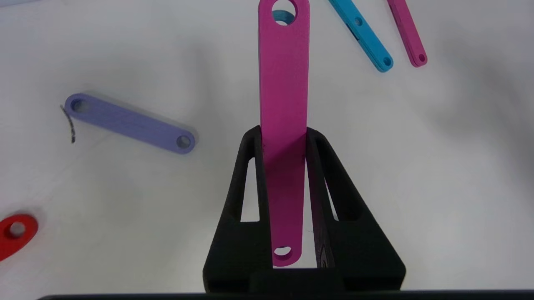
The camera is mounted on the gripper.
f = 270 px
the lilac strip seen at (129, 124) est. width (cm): 1.7
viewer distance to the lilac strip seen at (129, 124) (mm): 186
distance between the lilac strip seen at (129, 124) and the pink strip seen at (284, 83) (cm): 12.6
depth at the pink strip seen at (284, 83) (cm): 11.3
